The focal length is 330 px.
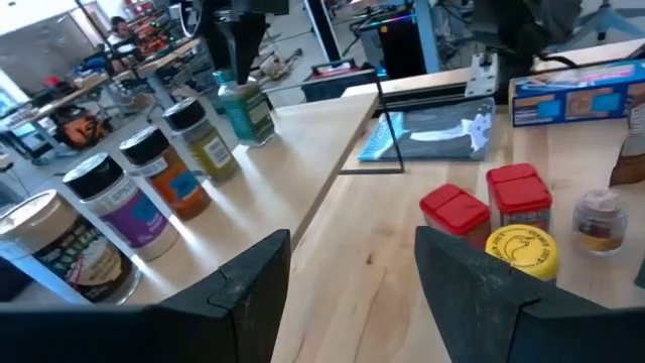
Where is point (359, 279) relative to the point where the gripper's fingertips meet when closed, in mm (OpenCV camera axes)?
(33, 100, 299)

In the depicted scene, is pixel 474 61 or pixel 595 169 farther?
pixel 474 61

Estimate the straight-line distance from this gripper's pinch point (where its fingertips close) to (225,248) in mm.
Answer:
234

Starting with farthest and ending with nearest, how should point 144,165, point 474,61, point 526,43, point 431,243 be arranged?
point 474,61
point 526,43
point 144,165
point 431,243

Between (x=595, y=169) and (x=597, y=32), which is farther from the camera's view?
(x=597, y=32)

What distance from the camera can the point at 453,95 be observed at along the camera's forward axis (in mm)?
643

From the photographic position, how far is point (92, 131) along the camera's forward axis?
15.023ft

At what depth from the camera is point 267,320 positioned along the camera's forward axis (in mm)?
73

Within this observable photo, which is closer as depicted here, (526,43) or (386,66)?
(526,43)

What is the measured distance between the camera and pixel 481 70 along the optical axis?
2.180 ft

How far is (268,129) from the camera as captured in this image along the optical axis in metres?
0.463

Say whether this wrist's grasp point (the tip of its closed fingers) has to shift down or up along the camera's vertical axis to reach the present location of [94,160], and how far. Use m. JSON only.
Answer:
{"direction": "up", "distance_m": 0.041}

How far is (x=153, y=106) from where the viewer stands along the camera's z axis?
4229 millimetres

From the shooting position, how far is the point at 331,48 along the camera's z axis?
3277 mm

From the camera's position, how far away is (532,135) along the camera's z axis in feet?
1.626

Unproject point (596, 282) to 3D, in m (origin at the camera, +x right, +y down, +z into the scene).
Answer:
(0.259, 0.094, 0.308)

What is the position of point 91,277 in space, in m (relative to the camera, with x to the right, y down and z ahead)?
(-0.204, 0.081, 0.281)

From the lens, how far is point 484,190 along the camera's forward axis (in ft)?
1.473

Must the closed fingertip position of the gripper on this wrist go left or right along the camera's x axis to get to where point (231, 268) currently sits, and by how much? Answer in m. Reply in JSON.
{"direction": "left", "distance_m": 0.031}

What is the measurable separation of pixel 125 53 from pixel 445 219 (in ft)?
15.189

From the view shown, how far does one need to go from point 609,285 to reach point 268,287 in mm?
368

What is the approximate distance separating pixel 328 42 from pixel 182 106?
3.158 metres

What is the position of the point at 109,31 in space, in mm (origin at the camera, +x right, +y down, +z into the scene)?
(-2717, -1923, 4067)

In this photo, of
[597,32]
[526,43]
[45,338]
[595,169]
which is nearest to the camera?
[45,338]

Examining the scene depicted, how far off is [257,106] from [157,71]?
148.26 inches

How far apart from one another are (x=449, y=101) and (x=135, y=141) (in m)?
0.540
